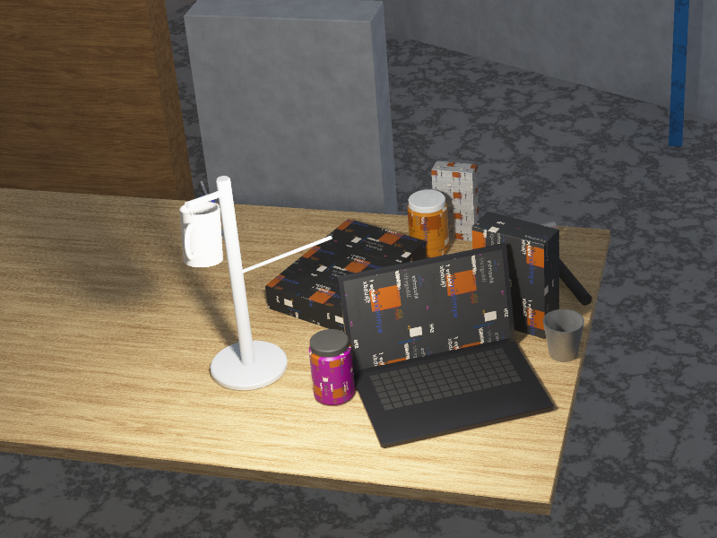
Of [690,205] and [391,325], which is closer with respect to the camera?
[391,325]

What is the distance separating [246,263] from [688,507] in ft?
4.441

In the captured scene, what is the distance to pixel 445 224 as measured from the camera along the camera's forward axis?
3146 millimetres

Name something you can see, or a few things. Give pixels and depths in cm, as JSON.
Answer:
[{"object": "jar", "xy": [429, 221], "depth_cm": 311.7}, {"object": "cup", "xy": [563, 334], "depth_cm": 278.6}]

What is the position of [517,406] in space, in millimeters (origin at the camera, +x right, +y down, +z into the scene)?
(288, 249, 2712)

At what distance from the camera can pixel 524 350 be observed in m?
2.876

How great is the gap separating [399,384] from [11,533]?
152.9 cm

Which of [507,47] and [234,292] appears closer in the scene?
[234,292]

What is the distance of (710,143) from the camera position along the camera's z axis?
5352 mm

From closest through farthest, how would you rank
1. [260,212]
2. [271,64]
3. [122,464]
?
[122,464]
[260,212]
[271,64]

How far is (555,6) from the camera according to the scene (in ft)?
18.793

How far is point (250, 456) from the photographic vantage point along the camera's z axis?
266.7 centimetres

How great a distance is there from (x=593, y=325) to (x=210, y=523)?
1333 millimetres

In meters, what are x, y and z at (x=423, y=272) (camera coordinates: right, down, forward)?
(0.121, 0.006, 2.794)

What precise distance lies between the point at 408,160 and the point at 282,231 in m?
2.148

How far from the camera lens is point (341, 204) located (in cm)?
453.8

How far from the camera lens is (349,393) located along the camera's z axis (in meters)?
2.769

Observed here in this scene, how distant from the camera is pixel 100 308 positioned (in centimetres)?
311.0
